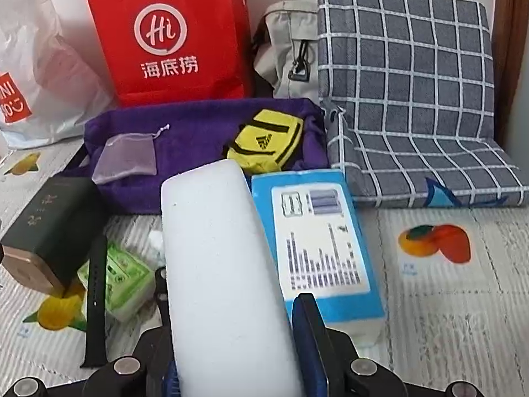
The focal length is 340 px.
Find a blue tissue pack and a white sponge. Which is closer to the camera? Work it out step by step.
Blue tissue pack: pixel (319, 247), depth ≈ 25.4 cm
White sponge: pixel (228, 293), depth ≈ 9.8 cm
Comparison: 9.8 < 25.4
Closer to the camera: white sponge
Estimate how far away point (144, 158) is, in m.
0.449
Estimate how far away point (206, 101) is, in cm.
50.2
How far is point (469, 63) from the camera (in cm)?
37.3
